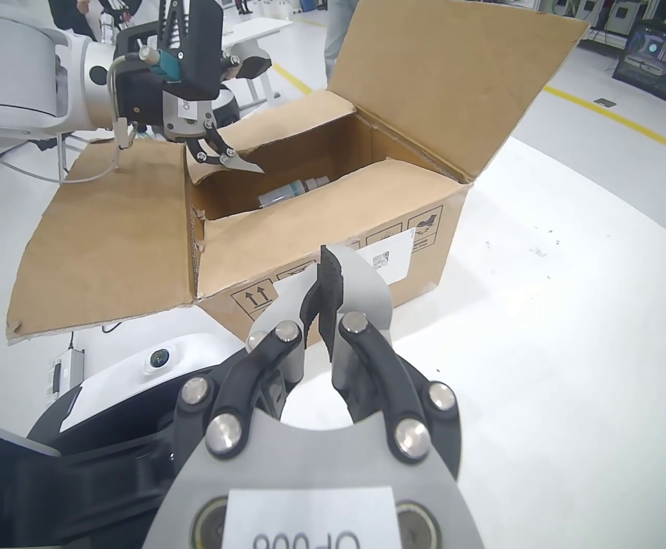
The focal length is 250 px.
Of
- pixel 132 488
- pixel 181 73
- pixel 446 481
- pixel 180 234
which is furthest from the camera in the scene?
pixel 132 488

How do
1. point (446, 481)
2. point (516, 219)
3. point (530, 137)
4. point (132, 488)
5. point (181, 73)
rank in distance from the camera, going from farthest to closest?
point (530, 137) > point (132, 488) > point (516, 219) > point (181, 73) > point (446, 481)

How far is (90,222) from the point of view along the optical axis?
194 mm

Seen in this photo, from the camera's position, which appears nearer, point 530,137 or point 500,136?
point 500,136

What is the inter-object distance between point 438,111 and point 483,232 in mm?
208

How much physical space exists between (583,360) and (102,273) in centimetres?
44.7

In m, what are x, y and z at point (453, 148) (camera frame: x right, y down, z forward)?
(0.115, -0.103, 0.211)

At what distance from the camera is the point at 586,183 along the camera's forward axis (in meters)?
0.36

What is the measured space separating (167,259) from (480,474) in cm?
32.6

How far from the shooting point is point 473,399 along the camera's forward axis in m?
0.24

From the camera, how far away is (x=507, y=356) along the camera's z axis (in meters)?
0.26

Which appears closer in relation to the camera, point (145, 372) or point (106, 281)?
point (106, 281)

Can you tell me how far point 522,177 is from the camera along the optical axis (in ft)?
1.31

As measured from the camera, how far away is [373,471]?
51 mm

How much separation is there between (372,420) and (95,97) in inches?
12.13

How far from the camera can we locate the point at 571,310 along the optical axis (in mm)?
268

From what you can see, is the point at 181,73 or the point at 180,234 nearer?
the point at 181,73

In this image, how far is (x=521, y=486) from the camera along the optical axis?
19.6 centimetres

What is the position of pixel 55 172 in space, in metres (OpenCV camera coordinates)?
(-2.616, -0.928, 2.272)

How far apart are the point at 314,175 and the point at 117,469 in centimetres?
77.1

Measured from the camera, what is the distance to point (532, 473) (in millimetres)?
199

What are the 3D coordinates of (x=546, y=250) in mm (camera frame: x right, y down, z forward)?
(304, -22, 318)

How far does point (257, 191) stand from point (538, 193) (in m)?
0.44
